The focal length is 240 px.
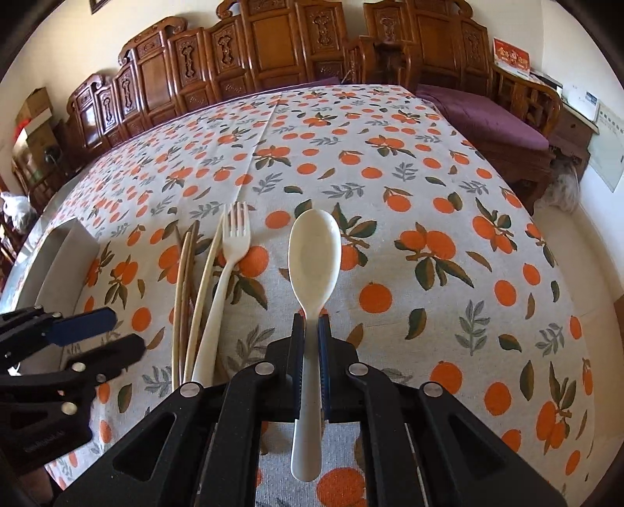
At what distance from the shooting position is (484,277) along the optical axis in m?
0.139

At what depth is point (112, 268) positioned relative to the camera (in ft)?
0.638

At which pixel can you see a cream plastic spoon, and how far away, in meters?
[314,254], 0.143 meters

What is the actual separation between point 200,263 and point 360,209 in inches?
5.41

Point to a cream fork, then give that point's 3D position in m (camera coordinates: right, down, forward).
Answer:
[230, 257], at (-0.060, -0.005, 0.175)

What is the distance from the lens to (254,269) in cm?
16.9

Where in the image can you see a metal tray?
(58, 249)

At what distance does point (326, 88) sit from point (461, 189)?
43.6cm

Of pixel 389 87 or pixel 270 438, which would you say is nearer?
pixel 270 438

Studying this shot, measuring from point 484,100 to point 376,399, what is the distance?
4.148 feet

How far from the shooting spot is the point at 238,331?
142 mm

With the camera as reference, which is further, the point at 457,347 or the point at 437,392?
the point at 457,347

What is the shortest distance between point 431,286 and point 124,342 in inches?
7.44

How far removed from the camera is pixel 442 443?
0.042 metres

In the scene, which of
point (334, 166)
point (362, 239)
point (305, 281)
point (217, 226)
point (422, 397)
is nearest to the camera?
point (422, 397)

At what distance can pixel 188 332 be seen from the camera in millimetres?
143

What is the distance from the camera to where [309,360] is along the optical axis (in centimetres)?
10.8

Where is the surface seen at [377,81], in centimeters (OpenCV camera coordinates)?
(18.7, -50.7, 51.1)

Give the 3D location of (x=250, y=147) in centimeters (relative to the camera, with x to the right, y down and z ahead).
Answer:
(-8.2, -15.7, 29.1)

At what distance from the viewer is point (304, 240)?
5.71 inches
